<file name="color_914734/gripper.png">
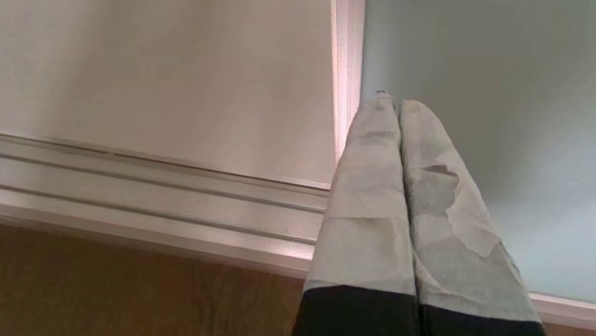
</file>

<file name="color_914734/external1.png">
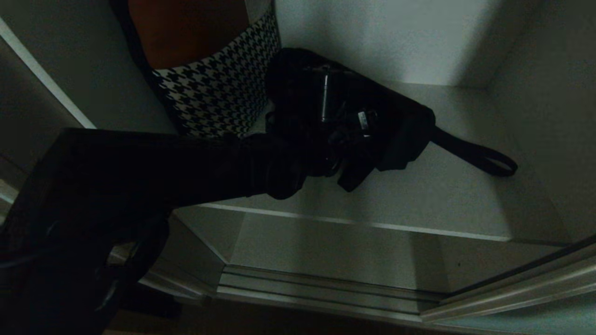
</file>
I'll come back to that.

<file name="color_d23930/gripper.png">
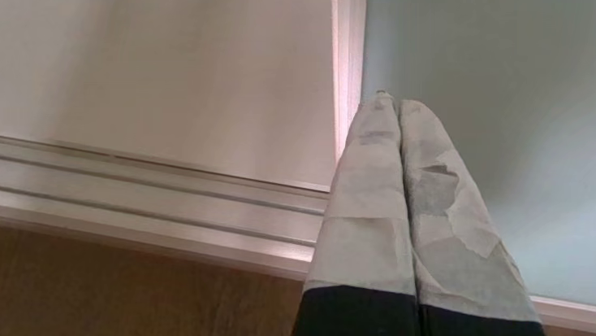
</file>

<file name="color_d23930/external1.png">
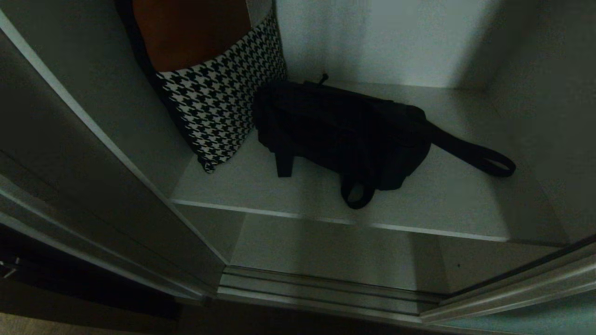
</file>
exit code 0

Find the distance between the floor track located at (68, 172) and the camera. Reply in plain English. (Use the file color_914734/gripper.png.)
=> 70.2 centimetres from the camera.
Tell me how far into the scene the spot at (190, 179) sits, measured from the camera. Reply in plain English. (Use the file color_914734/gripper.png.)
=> 68.7 centimetres.
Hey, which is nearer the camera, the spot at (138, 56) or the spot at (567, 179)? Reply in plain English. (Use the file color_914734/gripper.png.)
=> The closer one is the spot at (567, 179).
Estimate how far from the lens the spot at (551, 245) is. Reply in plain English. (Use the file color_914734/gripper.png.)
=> It's about 45.4 centimetres away.
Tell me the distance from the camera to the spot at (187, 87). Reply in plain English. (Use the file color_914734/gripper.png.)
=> Estimated at 73.5 centimetres.
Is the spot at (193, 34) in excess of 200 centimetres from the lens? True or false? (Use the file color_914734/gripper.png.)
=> false
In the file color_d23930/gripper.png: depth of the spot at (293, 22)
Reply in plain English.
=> 76.7 centimetres from the camera.
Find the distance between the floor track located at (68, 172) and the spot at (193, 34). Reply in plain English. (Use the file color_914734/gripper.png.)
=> Estimated: 25.3 centimetres.
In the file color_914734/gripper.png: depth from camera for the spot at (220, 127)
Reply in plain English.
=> Looks like 71.1 centimetres.
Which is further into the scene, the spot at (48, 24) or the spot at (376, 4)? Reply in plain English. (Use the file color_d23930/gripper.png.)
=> The spot at (48, 24) is deeper.
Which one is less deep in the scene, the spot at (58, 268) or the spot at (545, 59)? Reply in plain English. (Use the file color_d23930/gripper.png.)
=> Going with the spot at (545, 59).
